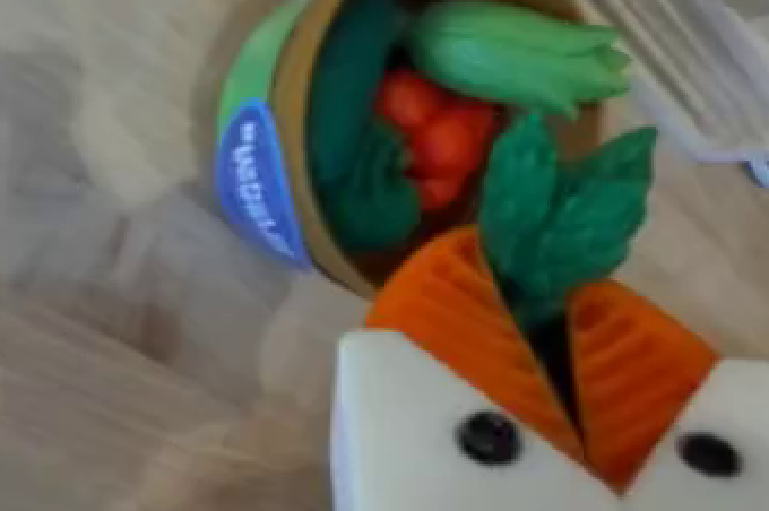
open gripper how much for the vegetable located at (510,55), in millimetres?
34 mm
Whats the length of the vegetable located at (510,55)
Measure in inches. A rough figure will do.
3 in
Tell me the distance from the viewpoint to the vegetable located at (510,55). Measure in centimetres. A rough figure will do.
30 cm
